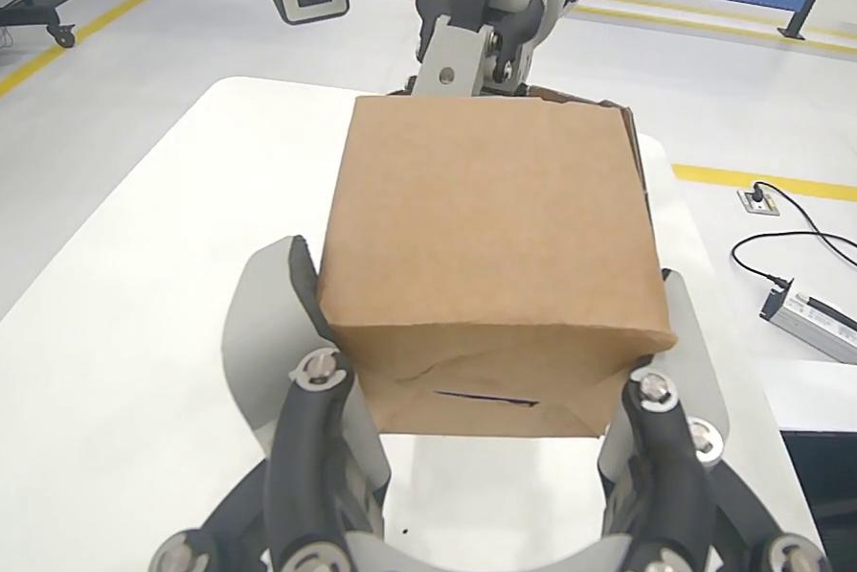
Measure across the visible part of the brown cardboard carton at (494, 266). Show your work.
Real size ~ 7.7 cm
Opposite edges: (321, 262), (658, 270)
Size in the image = sqrt((658 - 321)**2 + (270 - 262)**2) = 337 px
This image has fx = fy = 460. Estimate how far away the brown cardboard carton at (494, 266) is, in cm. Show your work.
Depth = focal length * real size / size in the image = 460 * 7.7 / 337 = 10.5 cm
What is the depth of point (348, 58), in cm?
197.9
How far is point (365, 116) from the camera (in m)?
0.127
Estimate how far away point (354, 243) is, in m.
0.106
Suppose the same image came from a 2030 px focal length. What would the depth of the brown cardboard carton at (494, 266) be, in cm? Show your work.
Depth = focal length * real size / size in the image = 2030 * 7.7 / 337 = 46.4 cm
